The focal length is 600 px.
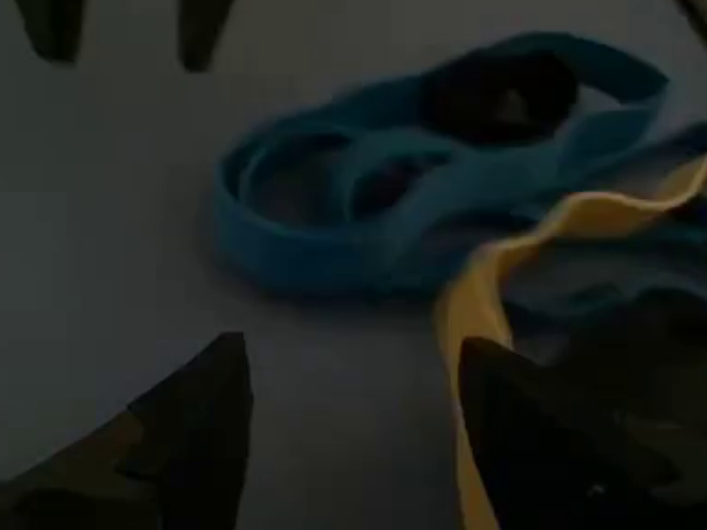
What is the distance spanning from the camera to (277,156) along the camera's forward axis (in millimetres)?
154

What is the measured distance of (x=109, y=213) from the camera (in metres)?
0.14

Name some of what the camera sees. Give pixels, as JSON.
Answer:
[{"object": "tan rubber band", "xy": [599, 316]}]

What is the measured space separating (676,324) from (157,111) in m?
0.15

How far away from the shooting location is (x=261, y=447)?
0.398ft

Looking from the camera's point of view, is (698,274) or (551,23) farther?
(551,23)

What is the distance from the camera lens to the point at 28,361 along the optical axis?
11.5 centimetres

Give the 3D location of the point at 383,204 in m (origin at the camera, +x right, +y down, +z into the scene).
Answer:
(0.007, -0.015, 0.152)

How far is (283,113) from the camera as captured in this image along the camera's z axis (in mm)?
169

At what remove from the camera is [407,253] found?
0.486ft

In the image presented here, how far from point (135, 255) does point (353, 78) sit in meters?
0.09

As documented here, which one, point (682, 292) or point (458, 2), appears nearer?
point (682, 292)

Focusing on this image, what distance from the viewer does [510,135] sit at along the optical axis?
166 mm

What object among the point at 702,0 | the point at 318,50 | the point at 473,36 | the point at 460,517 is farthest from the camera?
the point at 702,0

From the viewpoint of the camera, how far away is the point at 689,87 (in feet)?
0.80

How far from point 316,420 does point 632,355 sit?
82mm

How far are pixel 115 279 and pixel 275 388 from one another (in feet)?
0.14

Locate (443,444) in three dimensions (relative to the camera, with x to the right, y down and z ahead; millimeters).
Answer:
(20, 40, 135)
